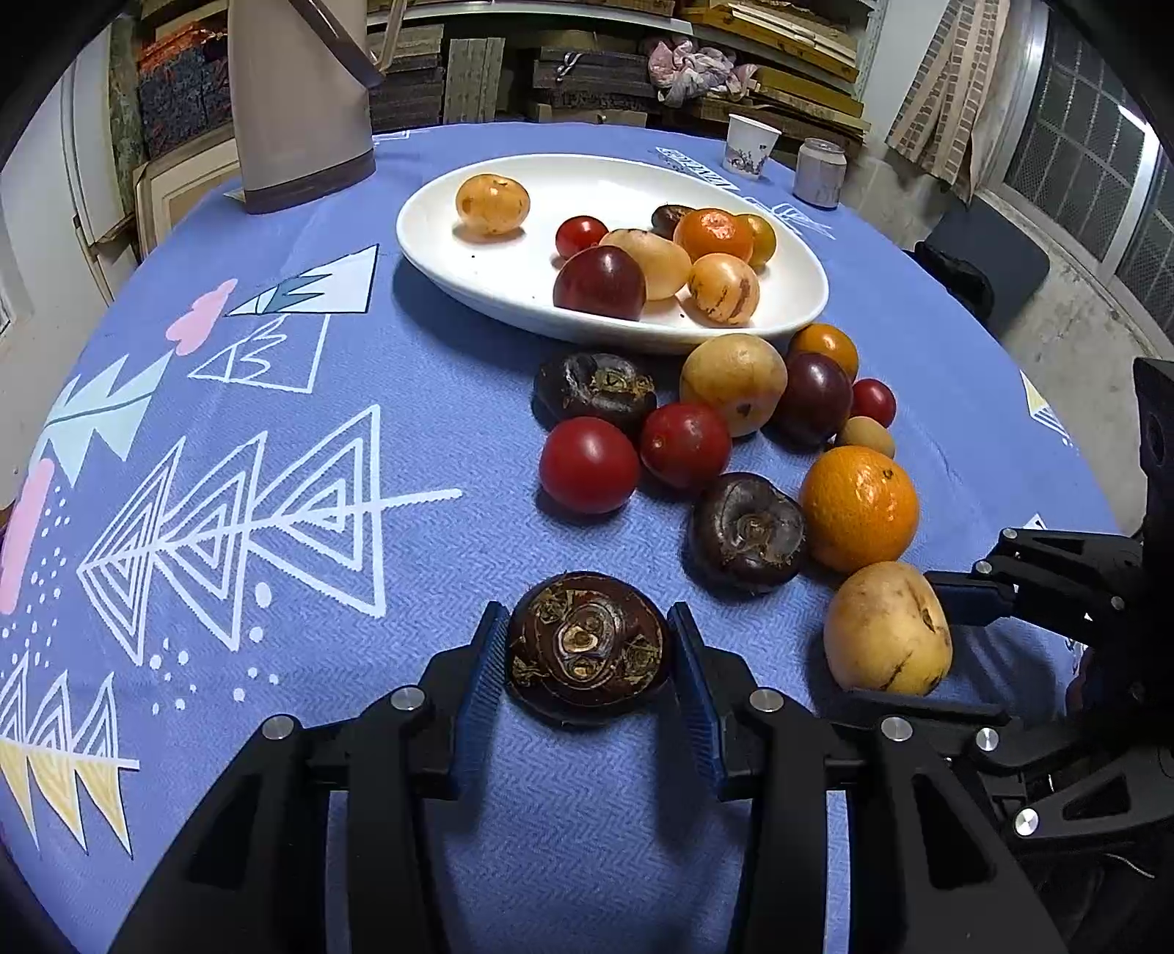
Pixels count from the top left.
(1) Counting pixel columns from the left edge, does the orange located at (858, 498) come before the middle column?
Solution: no
(2) If a fog effect that thickens with distance were added to this image, which of the paper cup or the orange located at (858, 498) would look more washed out?
Solution: the paper cup
(3) On a centred gripper, which side is a bumper pad against the orange located at (858, 498) least needed, left or right?
Solution: left
(4) If detections are sorted by top-left-origin y in ascending order, which comes first, the paper cup or the orange located at (858, 498)?
Solution: the paper cup
(5) Printing this photo line by line beginning at the top, would the orange located at (858, 498) start printing later than the paper cup?
Solution: yes
